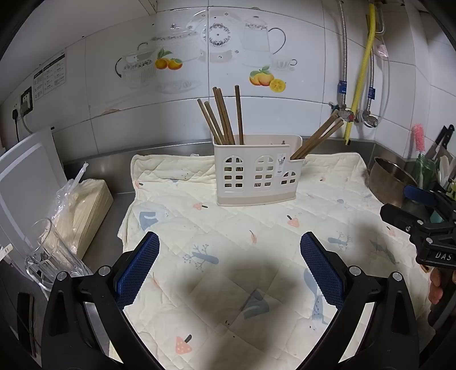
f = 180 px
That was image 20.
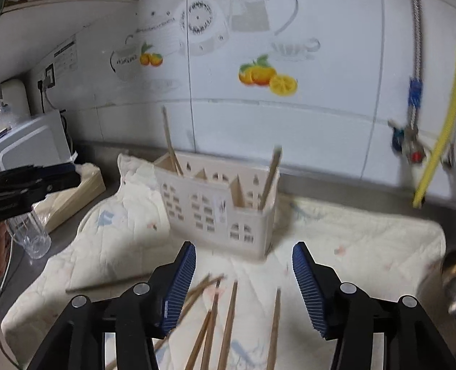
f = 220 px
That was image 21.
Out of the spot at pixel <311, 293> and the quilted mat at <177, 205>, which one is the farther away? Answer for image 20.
quilted mat at <177, 205>

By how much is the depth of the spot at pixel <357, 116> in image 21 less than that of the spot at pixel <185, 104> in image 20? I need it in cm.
8.7

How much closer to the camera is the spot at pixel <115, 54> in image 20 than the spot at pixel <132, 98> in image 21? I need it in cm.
18.9

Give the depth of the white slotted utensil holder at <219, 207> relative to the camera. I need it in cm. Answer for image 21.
30.5

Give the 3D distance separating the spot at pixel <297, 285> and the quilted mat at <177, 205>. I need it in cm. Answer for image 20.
29.2

